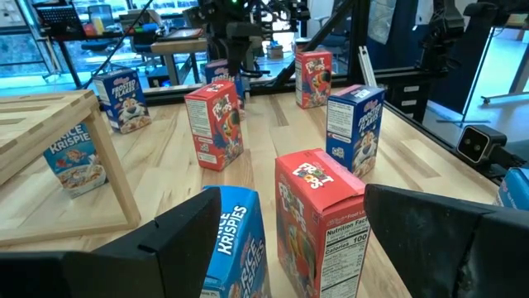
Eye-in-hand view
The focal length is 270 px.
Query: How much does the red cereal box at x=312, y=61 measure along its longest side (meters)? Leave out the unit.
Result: 0.128
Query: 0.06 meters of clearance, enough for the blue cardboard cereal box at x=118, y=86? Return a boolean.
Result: False
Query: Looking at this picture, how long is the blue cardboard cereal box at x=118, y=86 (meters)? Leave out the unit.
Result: 0.129
